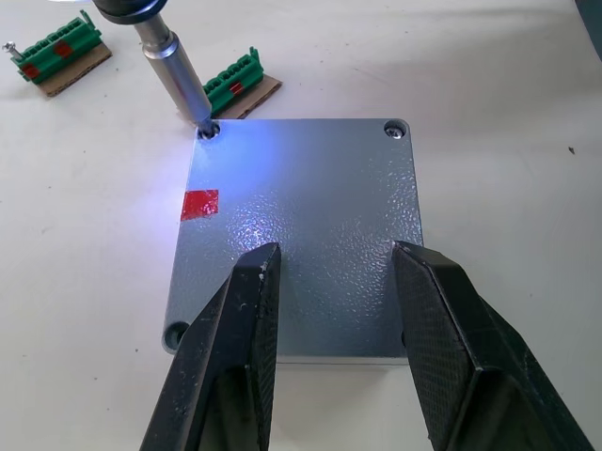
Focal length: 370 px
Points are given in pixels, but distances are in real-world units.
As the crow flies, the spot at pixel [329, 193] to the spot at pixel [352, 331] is 0.042 metres.
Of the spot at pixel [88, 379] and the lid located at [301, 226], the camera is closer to the lid located at [301, 226].
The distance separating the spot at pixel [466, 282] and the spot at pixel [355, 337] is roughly 0.035 metres.
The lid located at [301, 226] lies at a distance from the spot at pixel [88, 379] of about 0.098 metres.
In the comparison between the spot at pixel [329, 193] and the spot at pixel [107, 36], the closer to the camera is the spot at pixel [329, 193].
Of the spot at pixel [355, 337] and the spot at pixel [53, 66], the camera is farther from the spot at pixel [53, 66].
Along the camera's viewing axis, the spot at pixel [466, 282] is 0.071 metres out.
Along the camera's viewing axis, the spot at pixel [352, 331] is 0.095 metres out.
